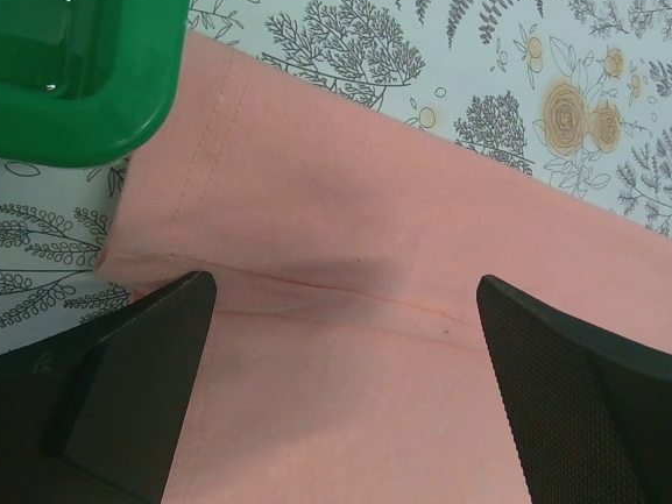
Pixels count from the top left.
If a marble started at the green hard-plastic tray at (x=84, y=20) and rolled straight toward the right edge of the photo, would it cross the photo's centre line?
yes
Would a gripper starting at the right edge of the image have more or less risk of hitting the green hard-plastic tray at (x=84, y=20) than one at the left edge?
less
